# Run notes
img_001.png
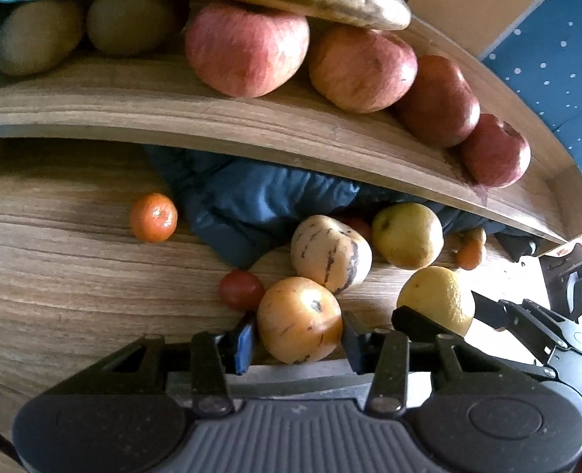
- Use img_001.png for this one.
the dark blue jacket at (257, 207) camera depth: 16.8 centimetres.
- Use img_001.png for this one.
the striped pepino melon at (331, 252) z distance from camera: 16.1 centimetres.
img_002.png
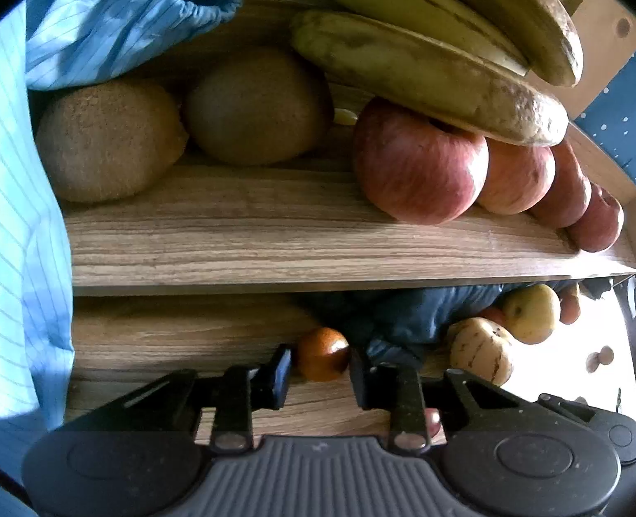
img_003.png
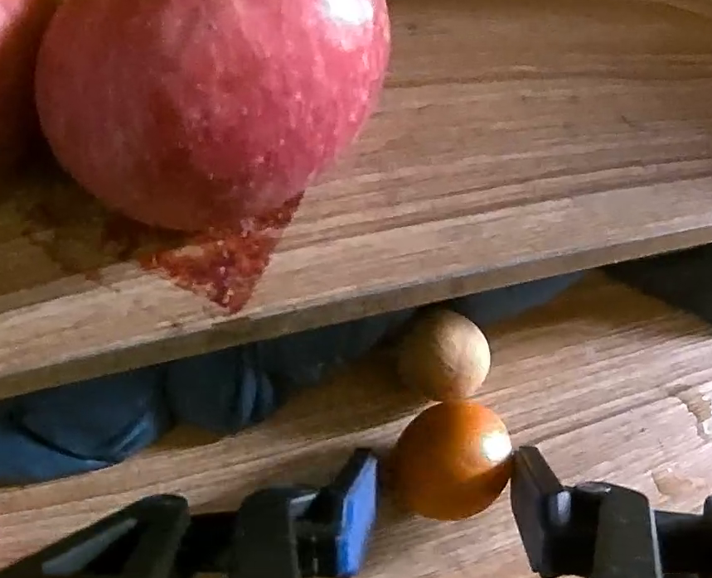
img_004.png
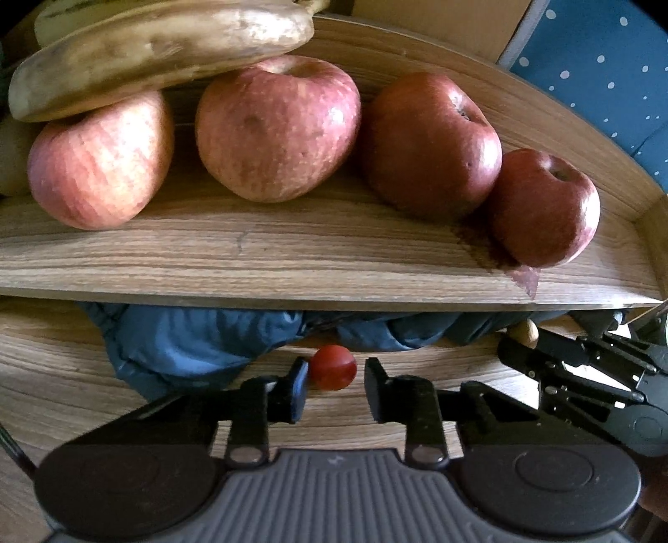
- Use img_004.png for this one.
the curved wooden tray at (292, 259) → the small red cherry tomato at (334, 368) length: 5.6 centimetres.
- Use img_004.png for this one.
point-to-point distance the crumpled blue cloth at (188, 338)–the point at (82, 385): 9.3 centimetres.
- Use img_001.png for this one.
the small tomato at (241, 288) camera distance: 16.2 centimetres.
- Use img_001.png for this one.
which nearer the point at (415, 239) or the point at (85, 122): The point at (85, 122).
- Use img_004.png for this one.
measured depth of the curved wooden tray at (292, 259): 12.3 centimetres.
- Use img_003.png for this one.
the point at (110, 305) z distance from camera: 12.1 centimetres.
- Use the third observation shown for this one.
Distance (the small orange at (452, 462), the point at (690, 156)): 10.9 centimetres.
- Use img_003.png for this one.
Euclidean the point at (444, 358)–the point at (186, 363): 7.0 centimetres.
